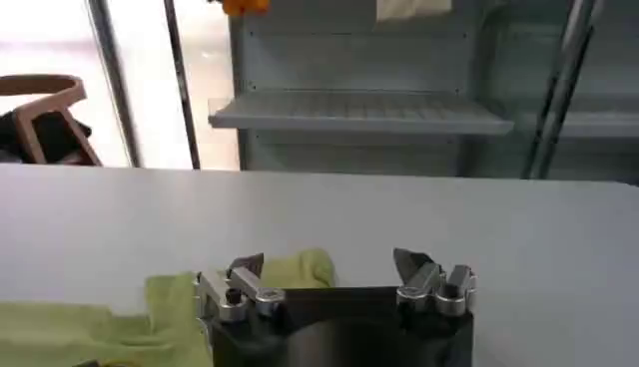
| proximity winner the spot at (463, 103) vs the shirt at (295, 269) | shirt at (295, 269) |
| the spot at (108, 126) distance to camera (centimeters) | 174 |
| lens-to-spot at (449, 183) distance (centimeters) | 44 |
